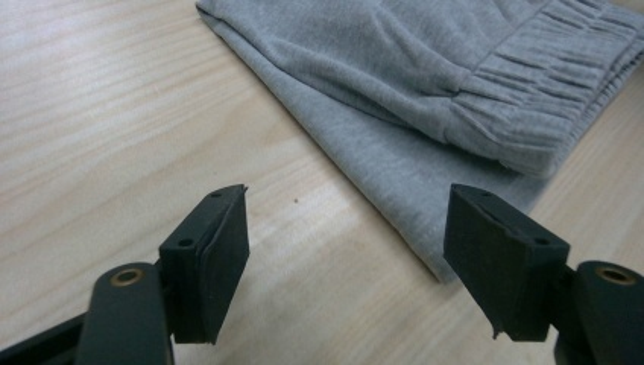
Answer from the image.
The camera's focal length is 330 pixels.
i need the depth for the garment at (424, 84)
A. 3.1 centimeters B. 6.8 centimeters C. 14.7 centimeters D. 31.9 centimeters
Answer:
C. 14.7 centimeters
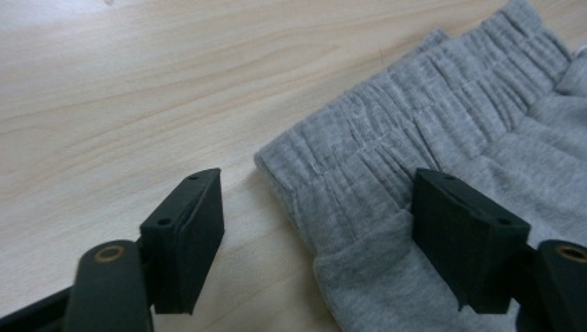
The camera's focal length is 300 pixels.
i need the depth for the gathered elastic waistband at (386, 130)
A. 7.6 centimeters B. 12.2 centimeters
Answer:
B. 12.2 centimeters
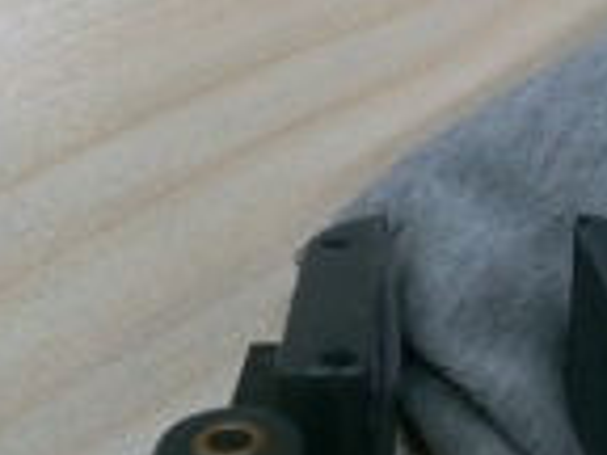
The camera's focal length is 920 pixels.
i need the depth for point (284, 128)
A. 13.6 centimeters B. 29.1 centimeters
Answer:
A. 13.6 centimeters
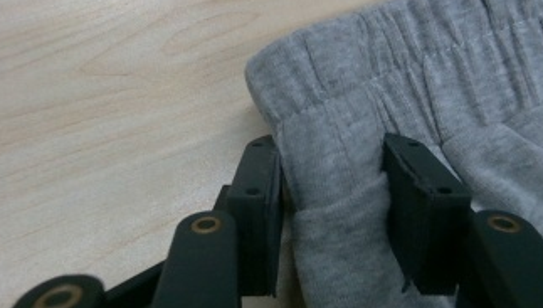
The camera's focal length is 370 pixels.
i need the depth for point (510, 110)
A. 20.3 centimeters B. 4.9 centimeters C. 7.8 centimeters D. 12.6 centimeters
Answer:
D. 12.6 centimeters
